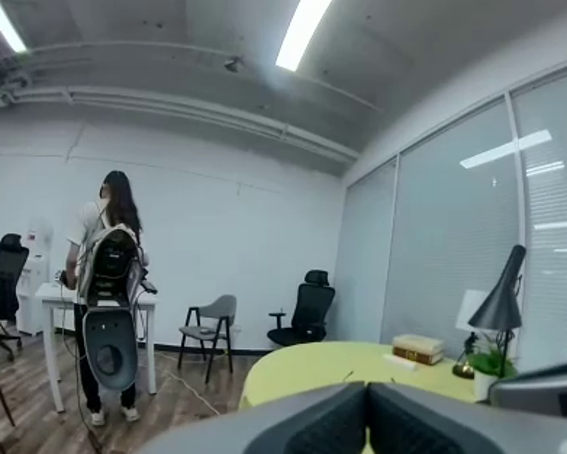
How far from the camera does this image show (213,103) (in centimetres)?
250.6

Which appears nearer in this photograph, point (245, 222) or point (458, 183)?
point (458, 183)

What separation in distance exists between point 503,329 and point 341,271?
7.703 feet

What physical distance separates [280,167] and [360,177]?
1.144 m

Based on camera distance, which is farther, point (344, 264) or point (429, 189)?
point (344, 264)

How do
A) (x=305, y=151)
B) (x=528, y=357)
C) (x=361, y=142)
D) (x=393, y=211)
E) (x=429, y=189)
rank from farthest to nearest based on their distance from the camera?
(x=305, y=151) → (x=361, y=142) → (x=393, y=211) → (x=429, y=189) → (x=528, y=357)

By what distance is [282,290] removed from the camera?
2840 millimetres

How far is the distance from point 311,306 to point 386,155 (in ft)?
6.386

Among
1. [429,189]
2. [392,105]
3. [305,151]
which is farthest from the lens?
[305,151]

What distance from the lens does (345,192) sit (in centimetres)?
305.3

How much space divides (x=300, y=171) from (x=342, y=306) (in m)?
1.978

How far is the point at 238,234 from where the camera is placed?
2910mm

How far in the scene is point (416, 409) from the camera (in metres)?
0.052

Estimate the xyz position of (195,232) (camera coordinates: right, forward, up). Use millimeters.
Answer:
(-1100, 2830, -51)

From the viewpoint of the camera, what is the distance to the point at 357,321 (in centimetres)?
197.0

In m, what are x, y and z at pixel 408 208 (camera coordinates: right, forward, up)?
(1.005, 1.619, 0.192)

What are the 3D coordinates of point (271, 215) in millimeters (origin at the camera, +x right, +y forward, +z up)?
(-155, 3023, 154)

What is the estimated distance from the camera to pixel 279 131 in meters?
2.729

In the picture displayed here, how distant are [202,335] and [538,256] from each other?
258.3cm

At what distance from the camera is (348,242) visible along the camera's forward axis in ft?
8.527

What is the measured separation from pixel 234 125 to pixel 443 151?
2.323m

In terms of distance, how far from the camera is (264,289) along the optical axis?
2818 mm
